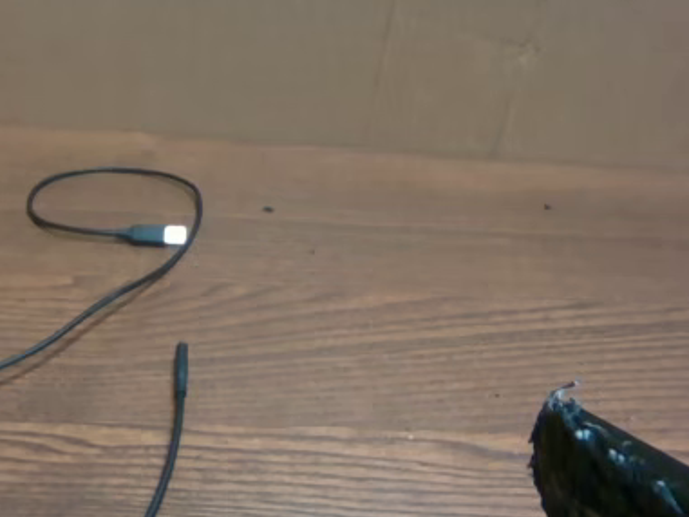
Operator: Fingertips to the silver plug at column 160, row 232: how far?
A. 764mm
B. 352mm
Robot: B
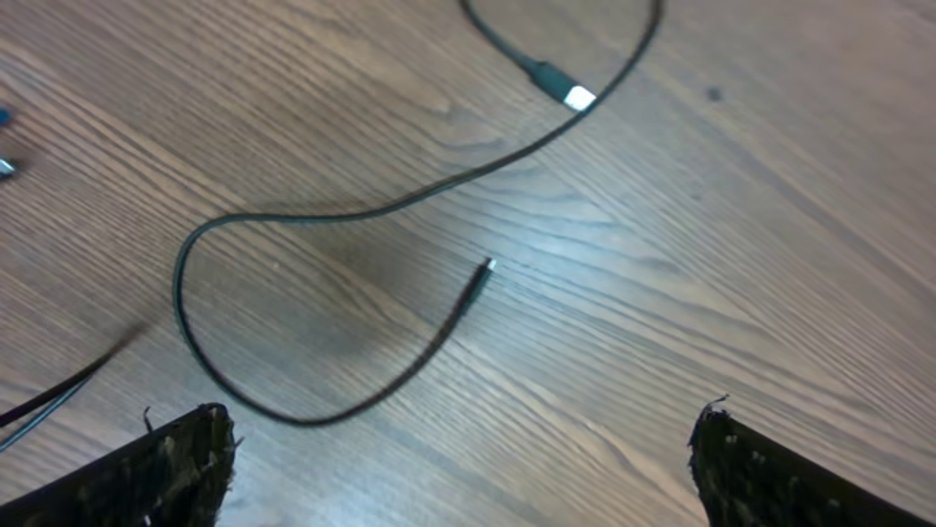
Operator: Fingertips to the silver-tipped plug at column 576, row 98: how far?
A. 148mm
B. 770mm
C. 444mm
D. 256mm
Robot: D
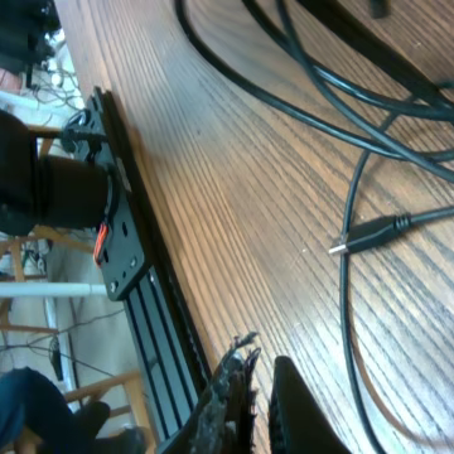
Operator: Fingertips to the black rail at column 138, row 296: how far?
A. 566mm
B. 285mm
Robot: B
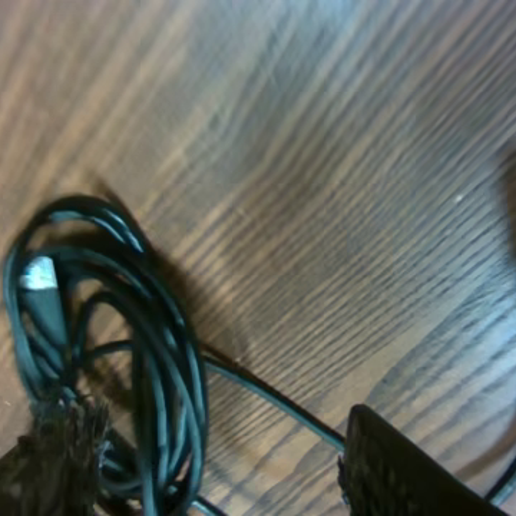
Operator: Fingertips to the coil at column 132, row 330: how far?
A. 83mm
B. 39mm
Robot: A
